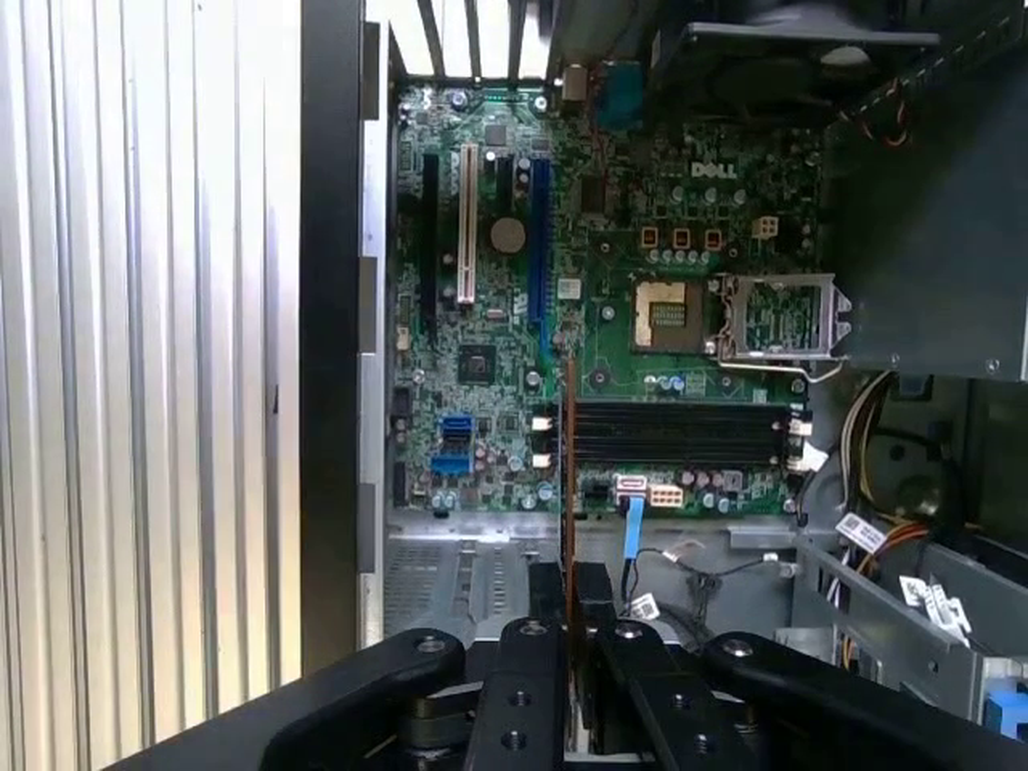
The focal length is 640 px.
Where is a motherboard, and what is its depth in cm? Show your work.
Location: (569, 233)
Edges: (599, 514), (611, 105)
Span in the image = sqrt((611 - 599)^2 + (514 - 105)^2) = 409 px
Physical span: about 22.9 cm
Depth = focal length * physical span / span in the image = 640 * 22.9 / 409 = 35.8 cm
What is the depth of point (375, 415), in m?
0.218
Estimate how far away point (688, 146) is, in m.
0.360
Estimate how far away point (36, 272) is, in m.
0.370
